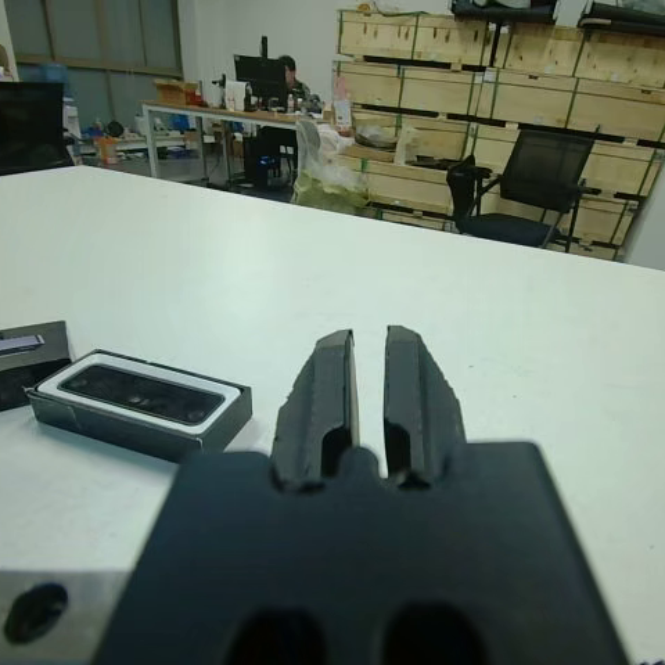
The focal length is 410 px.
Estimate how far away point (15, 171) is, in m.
1.694
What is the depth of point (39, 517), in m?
0.174
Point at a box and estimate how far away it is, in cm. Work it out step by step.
Location: (53, 405)
Edge pixels: (42, 382), (238, 431)
Span in pixels = √((238 − 42)² + (431 − 382)²) = 202 px
Real span ≈ 10.8 cm
Distance from the camera = focal length × real span / span in pixels = 410 × 10.8 / 202 = 21.9 cm
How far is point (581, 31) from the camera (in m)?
2.290
